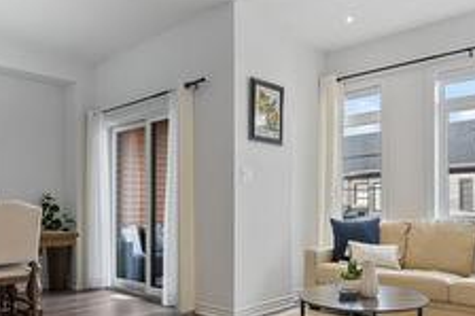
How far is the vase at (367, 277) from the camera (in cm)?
284.6
